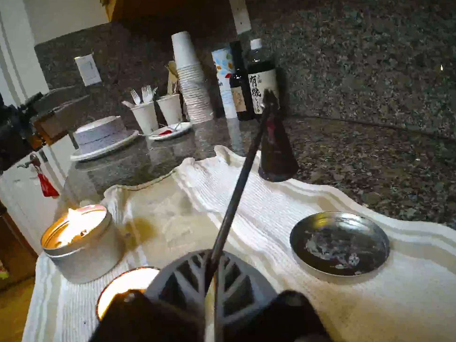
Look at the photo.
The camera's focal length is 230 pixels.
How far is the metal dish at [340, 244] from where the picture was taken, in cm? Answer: Looks like 19.2 centimetres.
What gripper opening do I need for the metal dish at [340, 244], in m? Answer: Probably around 0.081 metres.
